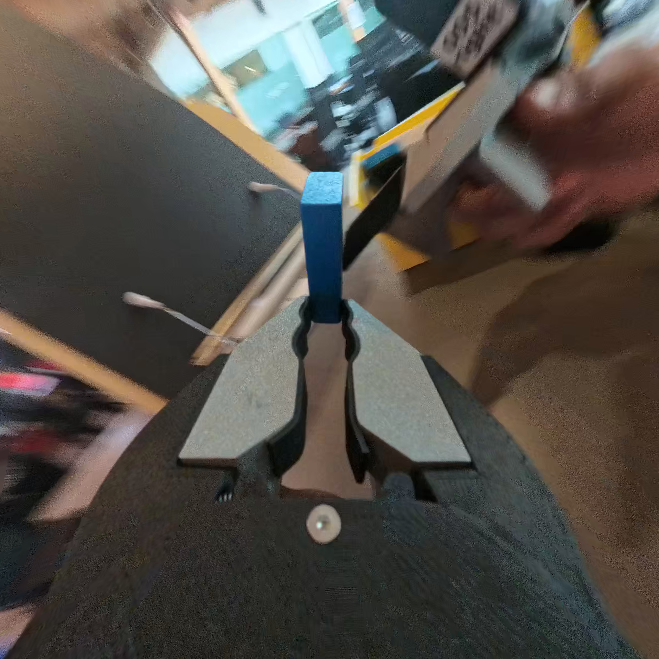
greater camera distance (the yellow box at x=402, y=135, the blue block at x=323, y=244):
The yellow box
the spot at x=498, y=23 distance from lens:
15.9 cm
the spot at x=308, y=561 depth (from camera):
4.6 cm
the spot at x=165, y=23 distance from lens:
433.2 cm
distance from the spot at x=308, y=561 to the blue block at x=323, y=244:
9.3 cm
the spot at x=520, y=317 camera range:
21.9 cm
distance camera to the spot at x=634, y=109:
13.1 cm
the spot at x=332, y=113 z-depth:
252.5 cm
